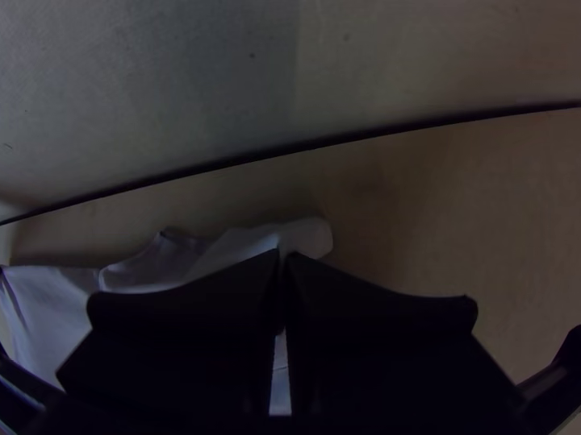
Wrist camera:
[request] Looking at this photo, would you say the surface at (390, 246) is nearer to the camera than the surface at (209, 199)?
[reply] yep
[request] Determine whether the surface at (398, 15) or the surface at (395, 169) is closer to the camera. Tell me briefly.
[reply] The surface at (398, 15), it seems.
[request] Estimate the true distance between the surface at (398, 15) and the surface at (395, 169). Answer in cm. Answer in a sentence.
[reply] The distance is about 10.9 cm.
